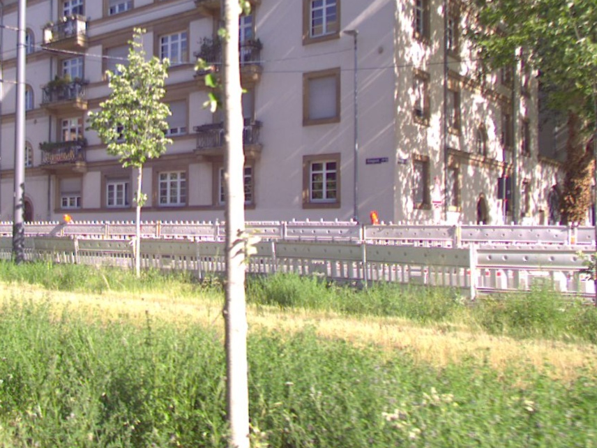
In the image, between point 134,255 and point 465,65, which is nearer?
point 134,255

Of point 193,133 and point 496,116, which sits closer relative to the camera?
point 193,133

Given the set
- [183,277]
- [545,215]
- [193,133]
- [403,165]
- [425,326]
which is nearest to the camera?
[425,326]

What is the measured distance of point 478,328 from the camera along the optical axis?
35.5 feet

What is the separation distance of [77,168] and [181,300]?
22449 millimetres

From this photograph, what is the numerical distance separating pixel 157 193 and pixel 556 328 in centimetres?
2384

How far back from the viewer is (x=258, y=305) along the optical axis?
1293 centimetres

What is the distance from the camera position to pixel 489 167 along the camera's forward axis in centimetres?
3482

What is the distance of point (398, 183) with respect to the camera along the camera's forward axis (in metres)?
26.1

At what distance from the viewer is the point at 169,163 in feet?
103

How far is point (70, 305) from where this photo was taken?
12940mm

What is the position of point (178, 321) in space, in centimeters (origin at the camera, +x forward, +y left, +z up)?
(1084, 189, -149)

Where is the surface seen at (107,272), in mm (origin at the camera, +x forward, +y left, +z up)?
(18271, 5135, -1286)

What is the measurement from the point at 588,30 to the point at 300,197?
16478 millimetres

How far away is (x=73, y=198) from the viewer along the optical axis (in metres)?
35.2

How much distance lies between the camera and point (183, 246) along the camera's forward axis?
16936 mm

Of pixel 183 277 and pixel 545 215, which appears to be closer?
pixel 183 277

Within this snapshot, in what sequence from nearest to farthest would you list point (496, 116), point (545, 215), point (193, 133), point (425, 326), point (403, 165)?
1. point (425, 326)
2. point (403, 165)
3. point (193, 133)
4. point (496, 116)
5. point (545, 215)

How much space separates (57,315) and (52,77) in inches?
1112

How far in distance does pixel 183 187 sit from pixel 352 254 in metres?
18.3

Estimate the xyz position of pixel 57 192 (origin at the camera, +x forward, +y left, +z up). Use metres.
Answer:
(35.65, 12.85, 1.62)

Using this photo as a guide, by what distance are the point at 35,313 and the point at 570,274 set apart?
29.1ft

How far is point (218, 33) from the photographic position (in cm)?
330
